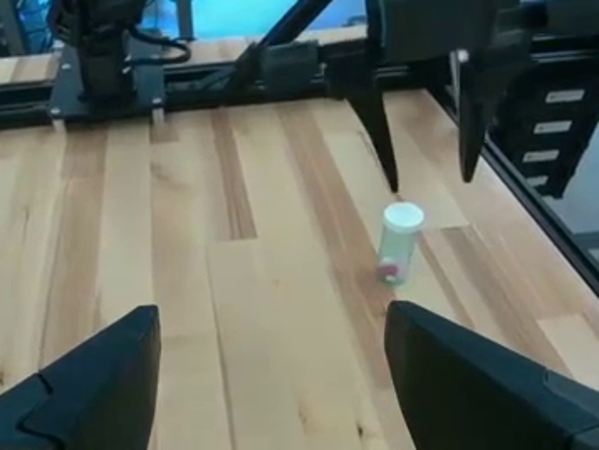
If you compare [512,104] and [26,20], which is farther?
[26,20]

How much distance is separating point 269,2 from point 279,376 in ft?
9.097

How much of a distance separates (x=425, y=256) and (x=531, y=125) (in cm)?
36.3

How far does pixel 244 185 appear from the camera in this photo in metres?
0.506

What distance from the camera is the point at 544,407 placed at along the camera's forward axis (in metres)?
0.068

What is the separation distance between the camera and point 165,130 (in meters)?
0.570

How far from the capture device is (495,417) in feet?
0.242

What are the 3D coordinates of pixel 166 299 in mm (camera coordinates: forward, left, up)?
(398, 100, -56)

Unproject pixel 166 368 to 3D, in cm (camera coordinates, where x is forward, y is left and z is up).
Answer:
(35.3, 8.9, -9.6)

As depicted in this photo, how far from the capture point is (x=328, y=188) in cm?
50.8

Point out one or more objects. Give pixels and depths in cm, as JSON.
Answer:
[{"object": "white cap", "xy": [403, 215], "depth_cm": 39.0}]

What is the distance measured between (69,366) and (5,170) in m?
0.511

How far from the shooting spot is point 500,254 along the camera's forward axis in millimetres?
456

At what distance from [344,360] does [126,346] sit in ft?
0.993

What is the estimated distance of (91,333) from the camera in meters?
0.369

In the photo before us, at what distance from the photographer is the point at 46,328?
36.9 cm

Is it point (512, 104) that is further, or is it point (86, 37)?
point (512, 104)

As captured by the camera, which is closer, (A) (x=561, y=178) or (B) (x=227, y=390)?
(B) (x=227, y=390)
